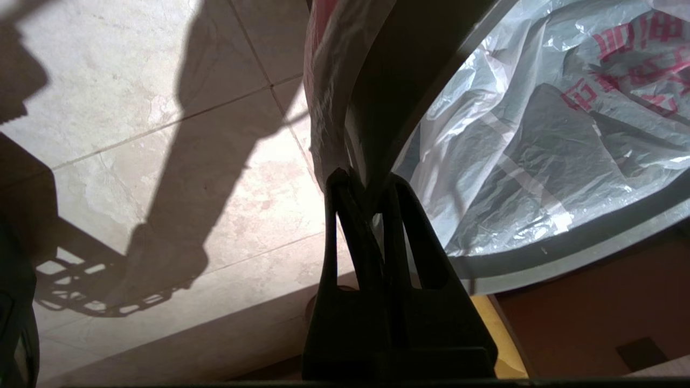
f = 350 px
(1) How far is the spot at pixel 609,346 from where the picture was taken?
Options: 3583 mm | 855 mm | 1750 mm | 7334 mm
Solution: 855 mm
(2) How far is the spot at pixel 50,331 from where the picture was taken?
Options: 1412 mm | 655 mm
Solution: 655 mm
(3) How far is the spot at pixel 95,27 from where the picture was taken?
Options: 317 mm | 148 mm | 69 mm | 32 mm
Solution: 317 mm
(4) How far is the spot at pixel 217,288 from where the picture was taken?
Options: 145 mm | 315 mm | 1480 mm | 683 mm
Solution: 683 mm
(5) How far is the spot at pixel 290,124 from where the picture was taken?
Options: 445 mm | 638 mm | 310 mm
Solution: 445 mm
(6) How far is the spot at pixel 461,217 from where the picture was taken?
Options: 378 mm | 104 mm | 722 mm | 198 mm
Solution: 198 mm
